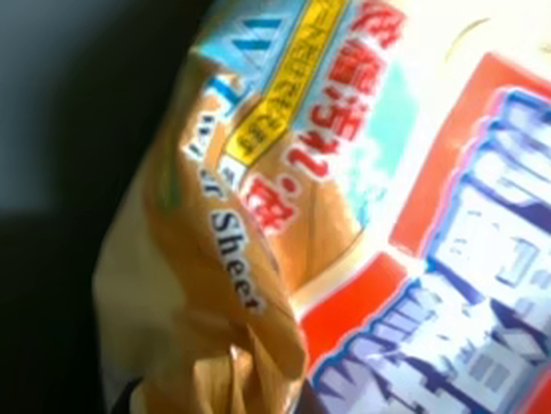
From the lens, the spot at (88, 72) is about 131 millimetres away.
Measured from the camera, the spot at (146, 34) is 139 millimetres away.
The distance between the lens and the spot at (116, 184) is 137 millimetres.
